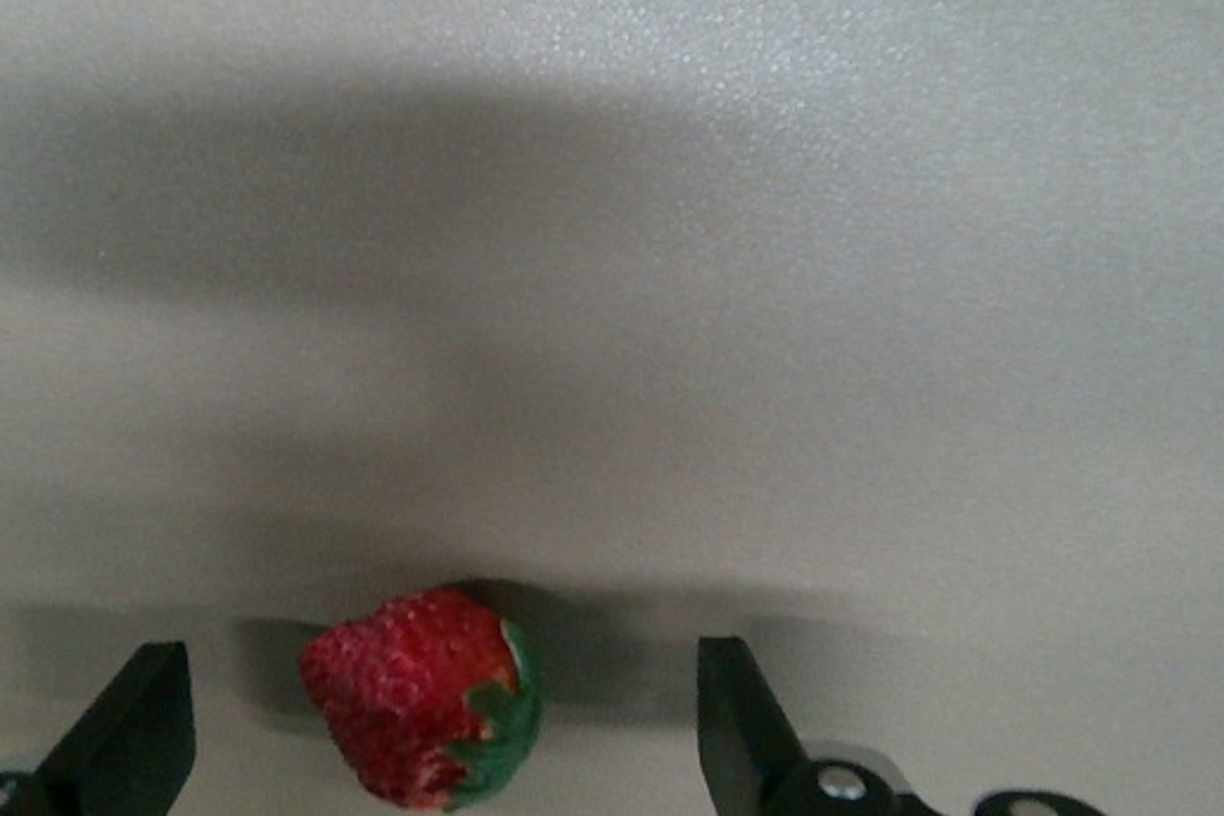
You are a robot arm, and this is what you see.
The distance from the camera to the small red strawberry is 0.14 m.
The span of the small red strawberry from edge to edge is 0.03 m.
